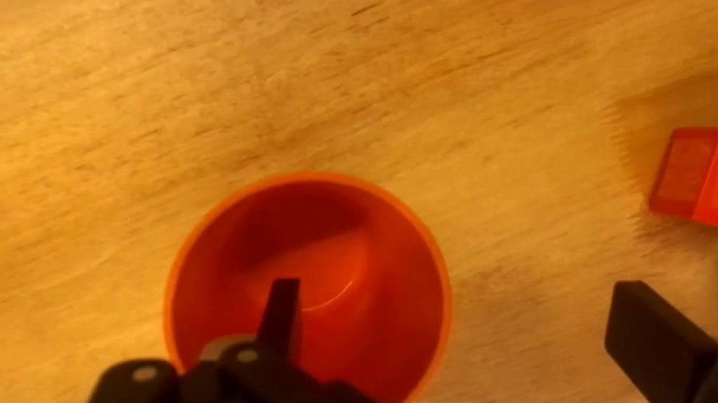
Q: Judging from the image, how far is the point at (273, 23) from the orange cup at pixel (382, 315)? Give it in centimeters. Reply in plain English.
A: I get 12.0 cm.
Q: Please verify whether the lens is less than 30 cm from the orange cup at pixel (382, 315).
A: yes
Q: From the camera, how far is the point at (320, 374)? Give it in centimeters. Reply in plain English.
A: That's 20.3 cm.
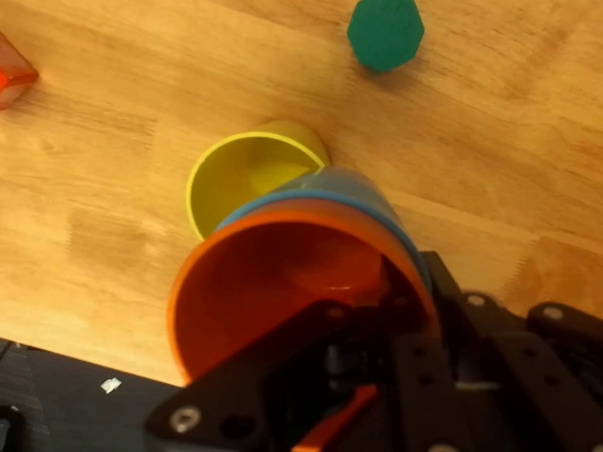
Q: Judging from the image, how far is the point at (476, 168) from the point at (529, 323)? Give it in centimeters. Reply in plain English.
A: I get 19.6 cm.
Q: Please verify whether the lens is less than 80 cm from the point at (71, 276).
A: yes
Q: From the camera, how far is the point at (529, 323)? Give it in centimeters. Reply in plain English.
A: That's 11.8 cm.
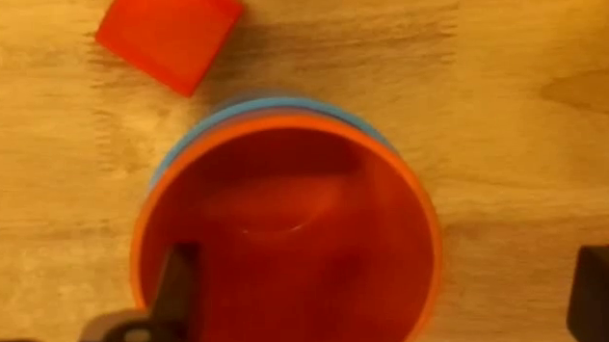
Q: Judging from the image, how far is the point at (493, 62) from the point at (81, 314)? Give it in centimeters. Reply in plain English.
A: I get 19.3 cm.
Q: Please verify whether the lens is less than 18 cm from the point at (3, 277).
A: no
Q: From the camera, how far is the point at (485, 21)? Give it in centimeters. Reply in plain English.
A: That's 26.8 cm.
